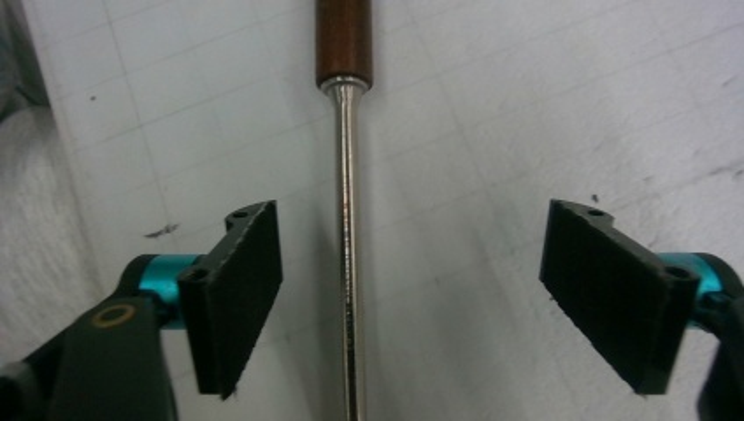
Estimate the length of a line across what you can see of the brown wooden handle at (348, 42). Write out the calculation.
Real size ≈ 1.6 cm
Edge pixels: (316, 42), (371, 42)
Apparent size = 371 − 316 = 55 px
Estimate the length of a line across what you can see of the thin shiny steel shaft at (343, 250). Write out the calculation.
Real size ≈ 9.1 cm
Edge pixels: (343, 78), (343, 393)
Apparent size = 393 − 78 = 315 px
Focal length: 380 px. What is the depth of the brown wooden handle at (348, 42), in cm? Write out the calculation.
Depth = focal length × real size ÷ apparent size = 380 × 1.6 ÷ 55 = 11.1 cm
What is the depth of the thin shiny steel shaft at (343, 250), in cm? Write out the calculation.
Depth = focal length × real size ÷ apparent size = 380 × 9.1 ÷ 315 = 11.0 cm
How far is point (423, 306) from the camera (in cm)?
11.2
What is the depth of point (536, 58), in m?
0.12
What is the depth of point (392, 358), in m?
0.11
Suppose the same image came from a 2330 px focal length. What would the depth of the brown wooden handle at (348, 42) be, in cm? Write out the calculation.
Depth = focal length × real size ÷ apparent size = 2330 × 1.6 ÷ 55 = 67.8 cm
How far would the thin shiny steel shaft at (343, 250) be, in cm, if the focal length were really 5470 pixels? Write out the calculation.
Depth = focal length × real size ÷ apparent size = 5470 × 9.1 ÷ 315 = 158.0 cm
